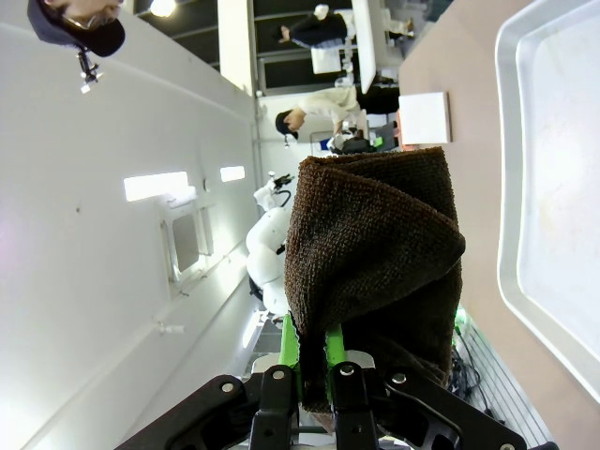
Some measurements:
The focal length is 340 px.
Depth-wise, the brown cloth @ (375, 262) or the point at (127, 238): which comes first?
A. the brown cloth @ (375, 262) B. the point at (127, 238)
A.
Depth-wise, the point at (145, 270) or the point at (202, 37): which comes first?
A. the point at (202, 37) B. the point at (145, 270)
B.
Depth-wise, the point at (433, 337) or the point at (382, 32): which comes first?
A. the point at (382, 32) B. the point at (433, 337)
B.
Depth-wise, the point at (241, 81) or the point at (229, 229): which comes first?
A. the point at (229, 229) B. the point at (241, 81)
A.
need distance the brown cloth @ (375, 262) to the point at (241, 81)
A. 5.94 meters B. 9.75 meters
A.
